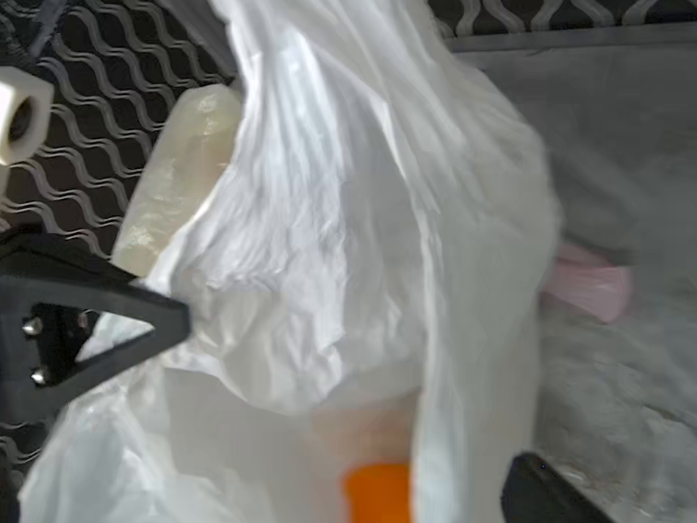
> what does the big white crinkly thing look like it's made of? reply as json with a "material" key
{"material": "thin plastic"}
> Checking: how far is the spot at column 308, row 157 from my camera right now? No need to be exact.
7 inches, roughly.
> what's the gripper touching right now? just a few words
a white plastic bag
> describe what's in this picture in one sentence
a black gripper is at a crinkled white plastic bag with something orange showing at the bottom, with a pale yellowish item and a pink item nearby on a black wavy-patterned and grey surface.
